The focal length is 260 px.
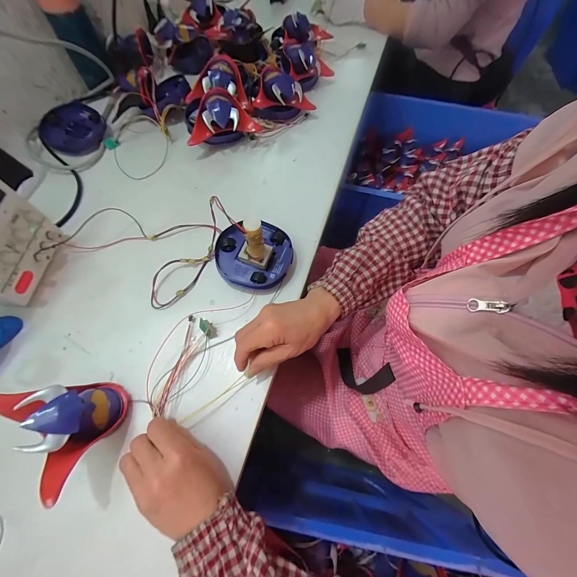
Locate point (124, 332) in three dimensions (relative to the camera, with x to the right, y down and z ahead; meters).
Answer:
(-0.224, 0.061, 0.358)

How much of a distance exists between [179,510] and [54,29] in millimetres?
772

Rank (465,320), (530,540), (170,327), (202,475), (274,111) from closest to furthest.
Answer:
1. (530,540)
2. (465,320)
3. (202,475)
4. (170,327)
5. (274,111)

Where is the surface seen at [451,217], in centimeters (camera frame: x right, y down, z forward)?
(19.0, -8.2, 30.5)

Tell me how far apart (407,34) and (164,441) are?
934 millimetres

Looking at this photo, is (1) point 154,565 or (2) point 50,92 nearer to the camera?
(1) point 154,565

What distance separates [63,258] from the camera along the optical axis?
403 millimetres

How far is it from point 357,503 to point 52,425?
57.1cm

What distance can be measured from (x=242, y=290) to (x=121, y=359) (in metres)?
0.180

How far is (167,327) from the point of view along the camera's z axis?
0.359 meters

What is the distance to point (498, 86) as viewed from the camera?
850mm

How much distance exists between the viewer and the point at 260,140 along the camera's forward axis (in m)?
0.503

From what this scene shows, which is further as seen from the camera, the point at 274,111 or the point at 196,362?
the point at 274,111

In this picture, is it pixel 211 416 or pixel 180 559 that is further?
pixel 211 416

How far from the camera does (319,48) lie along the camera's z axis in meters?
0.609

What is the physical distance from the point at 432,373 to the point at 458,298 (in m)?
0.074

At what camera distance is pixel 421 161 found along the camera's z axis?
2.672ft

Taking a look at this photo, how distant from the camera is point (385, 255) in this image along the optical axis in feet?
1.048

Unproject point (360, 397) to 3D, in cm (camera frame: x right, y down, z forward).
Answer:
(12.7, 19.2, 46.4)

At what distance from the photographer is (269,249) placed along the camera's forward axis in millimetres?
373

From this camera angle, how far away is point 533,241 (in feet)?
0.649

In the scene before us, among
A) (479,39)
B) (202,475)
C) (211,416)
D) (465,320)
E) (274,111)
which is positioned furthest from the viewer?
(479,39)

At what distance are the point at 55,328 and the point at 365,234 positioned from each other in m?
0.437
